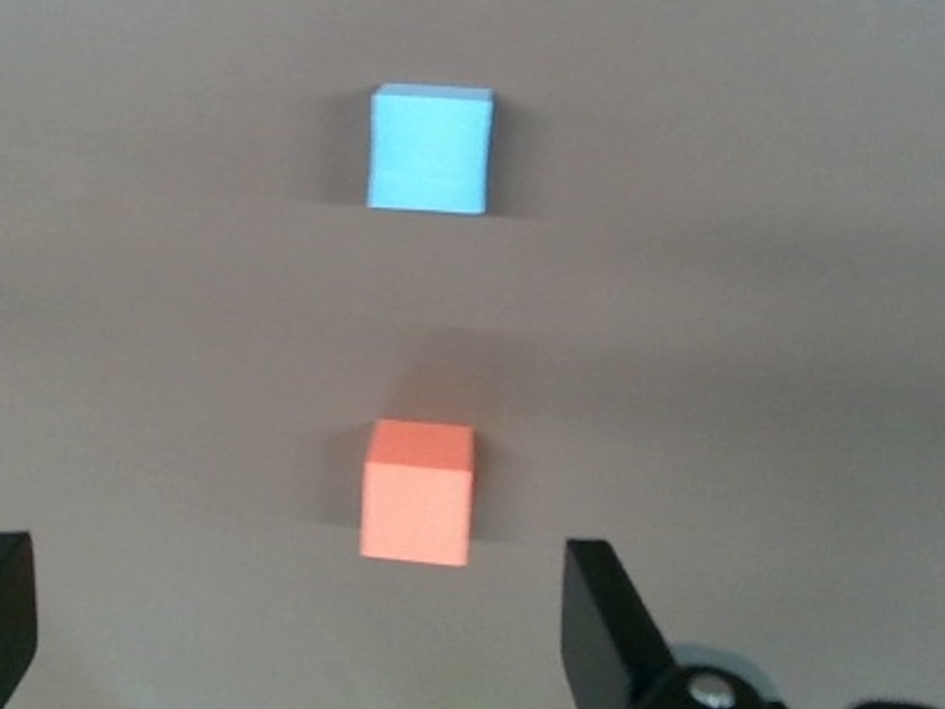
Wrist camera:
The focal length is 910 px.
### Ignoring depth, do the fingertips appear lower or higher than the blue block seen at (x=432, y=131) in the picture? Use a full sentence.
In the picture, the fingertips appear lower than the blue block seen at (x=432, y=131).

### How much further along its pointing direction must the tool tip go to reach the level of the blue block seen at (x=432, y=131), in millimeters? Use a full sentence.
The remaining forward travel before the fingers are even with the blue block seen at (x=432, y=131) is 318mm.

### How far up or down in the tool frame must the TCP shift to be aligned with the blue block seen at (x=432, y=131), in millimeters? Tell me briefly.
The gripper should go 75mm up.

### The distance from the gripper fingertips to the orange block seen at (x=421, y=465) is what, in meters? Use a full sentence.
The distance separating the orange block seen at (x=421, y=465) from the fingertips is 0.379m.

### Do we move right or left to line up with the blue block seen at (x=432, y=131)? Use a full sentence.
To reach the blue block seen at (x=432, y=131), the hand has to go right.

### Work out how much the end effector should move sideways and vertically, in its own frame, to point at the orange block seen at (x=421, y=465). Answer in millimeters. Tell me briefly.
The gripper should go 46mm to the right and 121mm down.

